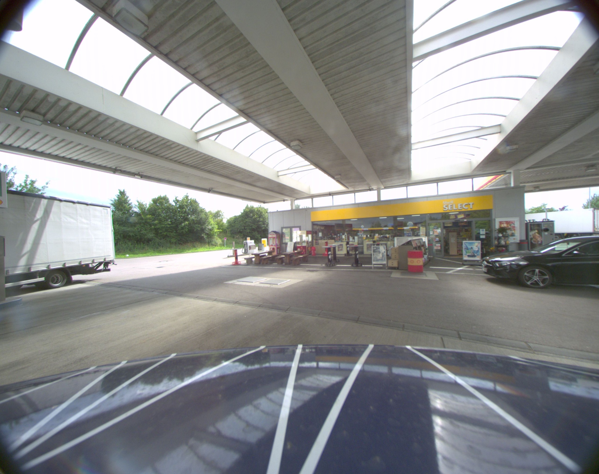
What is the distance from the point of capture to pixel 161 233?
2903 centimetres

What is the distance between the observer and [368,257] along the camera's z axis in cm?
1448

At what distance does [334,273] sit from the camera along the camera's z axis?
10.3m

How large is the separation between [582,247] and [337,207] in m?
12.0

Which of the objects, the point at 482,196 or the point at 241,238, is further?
the point at 241,238

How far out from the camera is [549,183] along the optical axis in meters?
14.6

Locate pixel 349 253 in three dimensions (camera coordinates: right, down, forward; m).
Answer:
(3.75, 1.09, 16.07)

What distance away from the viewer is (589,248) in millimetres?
5631

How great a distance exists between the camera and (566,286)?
5.68 m

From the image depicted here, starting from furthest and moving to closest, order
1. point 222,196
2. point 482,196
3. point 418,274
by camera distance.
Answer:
1. point 222,196
2. point 482,196
3. point 418,274

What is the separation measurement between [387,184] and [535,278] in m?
9.25

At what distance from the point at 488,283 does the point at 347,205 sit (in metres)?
10.0

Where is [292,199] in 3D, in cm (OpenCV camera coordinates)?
(-69, -337, 1787)

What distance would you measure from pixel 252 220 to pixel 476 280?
36.8m

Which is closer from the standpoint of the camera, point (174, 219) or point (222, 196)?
point (222, 196)

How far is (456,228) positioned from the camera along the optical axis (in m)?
17.8

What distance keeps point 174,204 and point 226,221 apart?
32.6ft

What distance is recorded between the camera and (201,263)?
1755 centimetres

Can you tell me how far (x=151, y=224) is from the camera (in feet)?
90.1

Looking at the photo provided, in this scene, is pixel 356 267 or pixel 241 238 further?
pixel 241 238

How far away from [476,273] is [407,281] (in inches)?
146

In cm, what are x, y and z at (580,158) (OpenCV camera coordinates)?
(1314, -380, 988)

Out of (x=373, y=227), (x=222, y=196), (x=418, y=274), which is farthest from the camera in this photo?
(x=373, y=227)
